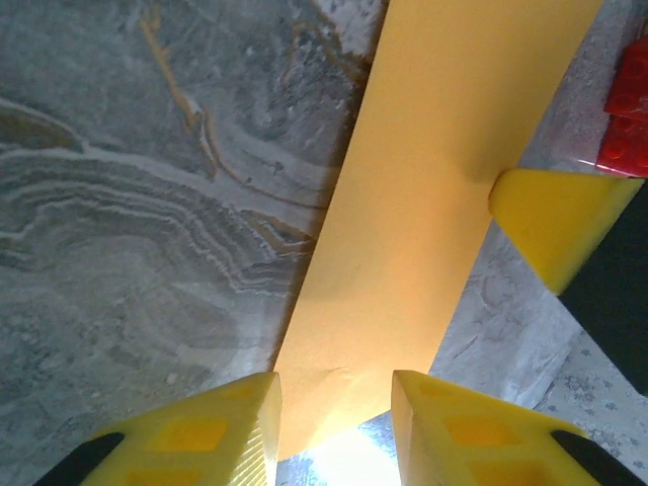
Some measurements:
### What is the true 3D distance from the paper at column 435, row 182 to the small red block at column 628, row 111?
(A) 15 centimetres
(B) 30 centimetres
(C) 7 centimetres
A

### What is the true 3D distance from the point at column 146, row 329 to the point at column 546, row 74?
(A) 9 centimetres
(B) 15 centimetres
B

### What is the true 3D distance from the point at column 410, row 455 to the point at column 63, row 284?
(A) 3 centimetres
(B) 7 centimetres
B

